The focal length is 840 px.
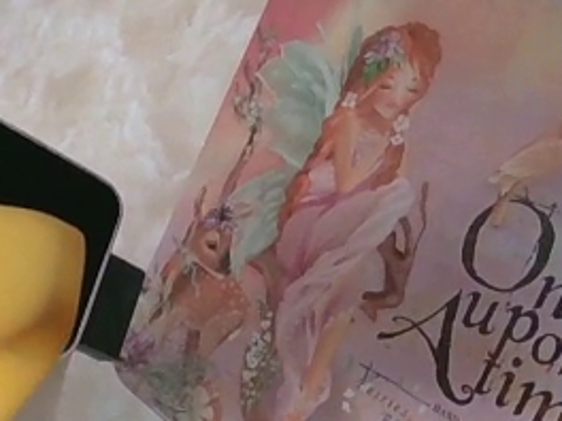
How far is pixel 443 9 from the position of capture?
0.28 metres

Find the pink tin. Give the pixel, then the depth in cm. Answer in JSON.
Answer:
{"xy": [533, 130], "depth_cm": 24.6}

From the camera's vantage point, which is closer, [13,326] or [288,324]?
[13,326]

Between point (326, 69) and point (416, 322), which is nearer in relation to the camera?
point (416, 322)

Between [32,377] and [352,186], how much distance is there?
21.7 cm

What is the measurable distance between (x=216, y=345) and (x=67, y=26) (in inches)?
13.76

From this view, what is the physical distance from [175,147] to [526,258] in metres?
0.27

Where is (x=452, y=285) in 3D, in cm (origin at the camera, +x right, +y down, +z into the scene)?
(5.0, 2.2, 24.9)

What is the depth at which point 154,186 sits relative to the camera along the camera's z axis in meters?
0.48

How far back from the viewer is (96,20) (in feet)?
1.82

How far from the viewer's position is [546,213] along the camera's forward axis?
0.24m

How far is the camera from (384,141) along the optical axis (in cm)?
27.7

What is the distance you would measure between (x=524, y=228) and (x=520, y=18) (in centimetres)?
6.4

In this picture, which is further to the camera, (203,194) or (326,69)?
(203,194)

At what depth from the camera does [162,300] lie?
323 mm

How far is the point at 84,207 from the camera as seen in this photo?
0.606 feet

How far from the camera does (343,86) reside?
0.962 feet

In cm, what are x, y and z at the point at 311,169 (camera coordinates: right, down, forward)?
(1.0, -1.4, 29.3)
